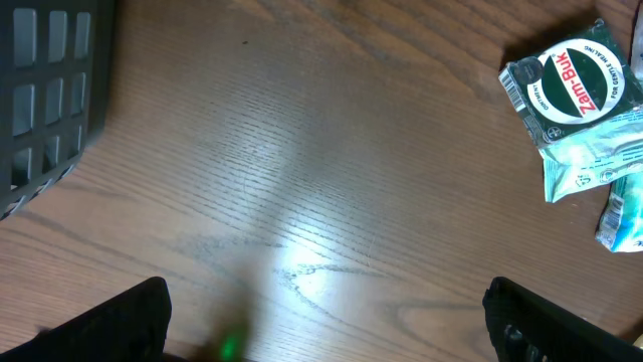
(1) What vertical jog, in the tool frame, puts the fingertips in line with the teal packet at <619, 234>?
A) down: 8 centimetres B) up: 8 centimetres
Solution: A
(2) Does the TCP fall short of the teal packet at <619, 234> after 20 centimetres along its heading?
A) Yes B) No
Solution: B
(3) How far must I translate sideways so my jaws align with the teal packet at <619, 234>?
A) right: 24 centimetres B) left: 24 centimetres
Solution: A
